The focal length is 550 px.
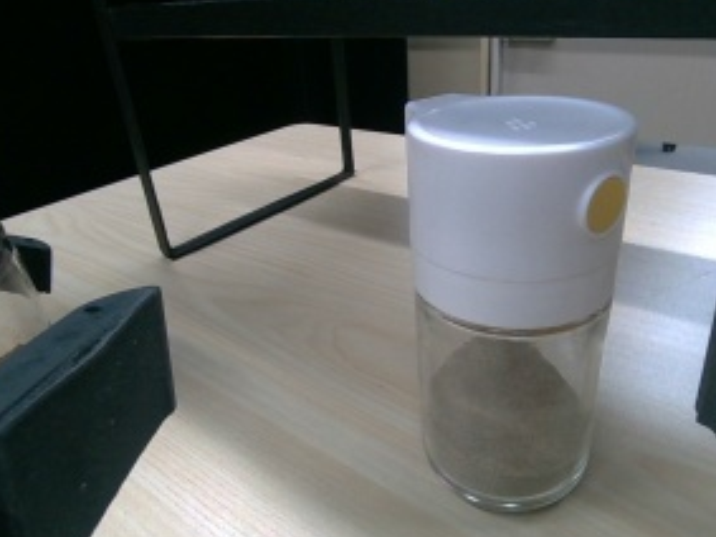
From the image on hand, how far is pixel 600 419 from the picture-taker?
219mm

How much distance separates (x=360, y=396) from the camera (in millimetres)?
246

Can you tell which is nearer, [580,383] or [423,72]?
[580,383]

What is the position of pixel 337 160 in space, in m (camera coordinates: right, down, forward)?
(-0.020, -0.109, 0.560)

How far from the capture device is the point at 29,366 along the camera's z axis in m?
0.069

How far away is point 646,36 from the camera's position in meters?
0.148

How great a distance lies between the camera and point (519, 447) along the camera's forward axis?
169mm

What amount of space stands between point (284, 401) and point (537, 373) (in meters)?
0.129

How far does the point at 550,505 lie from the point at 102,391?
6.42 inches

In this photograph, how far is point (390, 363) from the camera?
0.867 feet

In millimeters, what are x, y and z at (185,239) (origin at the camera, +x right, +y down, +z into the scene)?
(-127, -22, 416)

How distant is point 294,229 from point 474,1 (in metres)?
0.262

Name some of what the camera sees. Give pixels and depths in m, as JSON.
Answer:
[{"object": "shaker", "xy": [517, 297], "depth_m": 0.139}]

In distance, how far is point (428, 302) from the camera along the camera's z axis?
156 mm

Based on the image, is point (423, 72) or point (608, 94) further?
point (423, 72)

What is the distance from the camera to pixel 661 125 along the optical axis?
1495mm

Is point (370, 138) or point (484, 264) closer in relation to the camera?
point (484, 264)
